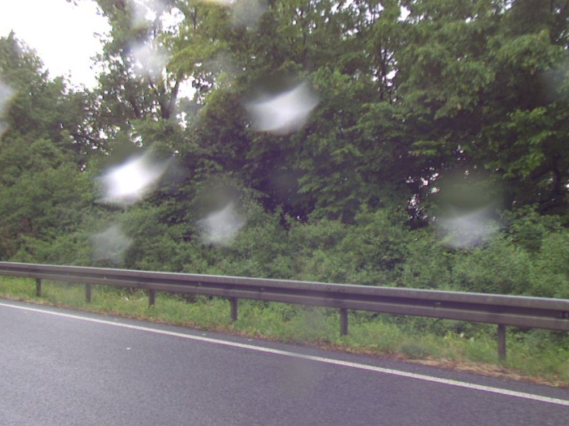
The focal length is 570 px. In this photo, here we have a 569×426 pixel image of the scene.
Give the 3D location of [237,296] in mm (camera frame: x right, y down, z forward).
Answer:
(-706, 1215, 8387)

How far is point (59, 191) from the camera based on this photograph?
1753cm

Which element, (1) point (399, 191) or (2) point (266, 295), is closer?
(2) point (266, 295)

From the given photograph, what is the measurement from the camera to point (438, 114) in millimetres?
10932

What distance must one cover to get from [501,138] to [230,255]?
220 inches

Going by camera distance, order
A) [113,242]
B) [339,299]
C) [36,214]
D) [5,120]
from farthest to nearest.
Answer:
[5,120] → [36,214] → [113,242] → [339,299]

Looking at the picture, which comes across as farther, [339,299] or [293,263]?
[293,263]

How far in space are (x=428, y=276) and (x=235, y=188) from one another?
5843 millimetres

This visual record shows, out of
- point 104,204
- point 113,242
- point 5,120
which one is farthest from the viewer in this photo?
point 5,120

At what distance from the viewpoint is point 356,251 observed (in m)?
10.2

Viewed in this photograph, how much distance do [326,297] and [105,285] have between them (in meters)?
4.96

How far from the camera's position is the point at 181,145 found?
55.3 feet

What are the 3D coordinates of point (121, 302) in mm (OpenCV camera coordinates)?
(-3415, 1818, 11651)

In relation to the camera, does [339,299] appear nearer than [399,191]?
Yes

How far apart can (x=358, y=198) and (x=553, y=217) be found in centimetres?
383

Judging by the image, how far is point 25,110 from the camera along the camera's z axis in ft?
80.3

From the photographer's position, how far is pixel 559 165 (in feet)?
36.1

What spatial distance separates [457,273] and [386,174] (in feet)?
13.7

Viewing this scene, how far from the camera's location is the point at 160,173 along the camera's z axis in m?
14.6

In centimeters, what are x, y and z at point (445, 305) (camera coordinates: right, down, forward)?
(181, 102, 648)

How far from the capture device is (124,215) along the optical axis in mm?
12601

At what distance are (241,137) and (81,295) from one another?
536 centimetres

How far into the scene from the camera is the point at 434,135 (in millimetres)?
11000
